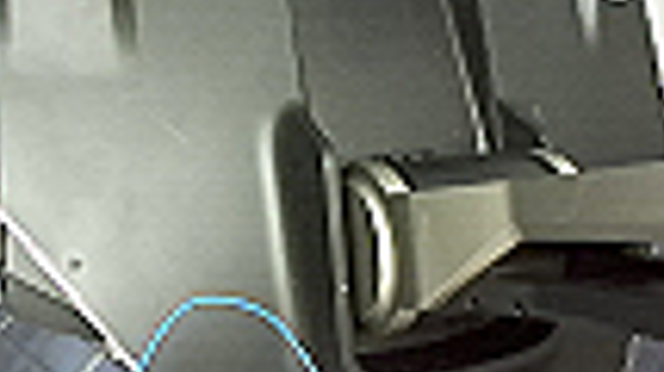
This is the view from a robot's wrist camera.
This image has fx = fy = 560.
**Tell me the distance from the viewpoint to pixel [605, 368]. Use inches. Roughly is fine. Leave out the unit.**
20

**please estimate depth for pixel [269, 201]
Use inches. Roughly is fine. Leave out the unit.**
17

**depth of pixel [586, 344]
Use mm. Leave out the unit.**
511

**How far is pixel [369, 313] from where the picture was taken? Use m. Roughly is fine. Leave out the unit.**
0.38

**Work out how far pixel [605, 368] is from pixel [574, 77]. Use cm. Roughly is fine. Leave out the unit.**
28

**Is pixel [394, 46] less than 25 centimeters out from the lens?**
no

